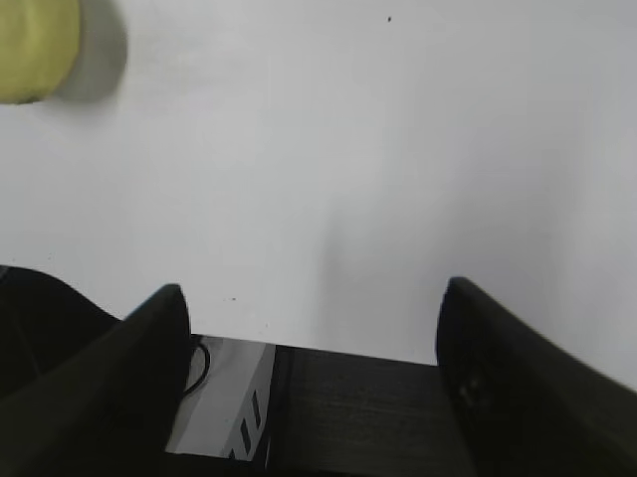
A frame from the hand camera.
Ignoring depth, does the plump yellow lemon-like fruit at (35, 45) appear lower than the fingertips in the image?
no
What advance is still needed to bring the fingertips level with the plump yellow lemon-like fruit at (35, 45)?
12.8cm
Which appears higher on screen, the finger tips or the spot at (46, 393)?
the finger tips
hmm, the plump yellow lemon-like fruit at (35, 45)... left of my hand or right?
left
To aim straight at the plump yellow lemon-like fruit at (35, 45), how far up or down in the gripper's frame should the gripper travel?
up 5.4cm
